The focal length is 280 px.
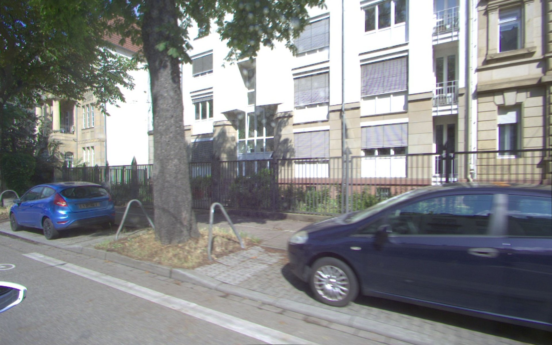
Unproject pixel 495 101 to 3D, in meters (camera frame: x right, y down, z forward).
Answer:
(8.68, -2.90, 11.18)

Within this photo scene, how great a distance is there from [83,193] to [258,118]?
41.0ft

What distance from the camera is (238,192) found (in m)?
11.0

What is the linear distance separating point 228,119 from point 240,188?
29.6ft

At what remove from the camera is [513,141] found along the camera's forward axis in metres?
11.5

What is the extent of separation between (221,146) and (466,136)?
1346cm

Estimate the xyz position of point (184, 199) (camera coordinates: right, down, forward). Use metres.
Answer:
(-1.89, 0.42, 5.81)

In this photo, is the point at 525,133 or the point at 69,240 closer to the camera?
the point at 69,240

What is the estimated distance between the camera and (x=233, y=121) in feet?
61.3

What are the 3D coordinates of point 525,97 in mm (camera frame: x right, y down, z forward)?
(9418, -2919, 10689)

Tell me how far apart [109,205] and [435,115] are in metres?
12.9

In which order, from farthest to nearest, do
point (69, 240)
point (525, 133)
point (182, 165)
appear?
point (525, 133) > point (69, 240) > point (182, 165)

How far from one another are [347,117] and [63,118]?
32.2m

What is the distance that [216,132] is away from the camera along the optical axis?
62.2ft

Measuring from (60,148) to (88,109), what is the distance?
15.1 feet

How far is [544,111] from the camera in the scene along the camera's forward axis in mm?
10396

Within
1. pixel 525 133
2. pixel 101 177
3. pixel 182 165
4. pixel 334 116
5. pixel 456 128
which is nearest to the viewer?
pixel 182 165

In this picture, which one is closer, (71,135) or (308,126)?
(308,126)

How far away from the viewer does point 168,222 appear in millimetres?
5701

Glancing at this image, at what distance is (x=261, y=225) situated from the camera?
8.39 m

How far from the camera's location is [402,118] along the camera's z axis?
12887 millimetres

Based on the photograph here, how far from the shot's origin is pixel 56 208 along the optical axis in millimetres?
7466

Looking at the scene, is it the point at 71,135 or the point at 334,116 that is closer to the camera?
the point at 334,116
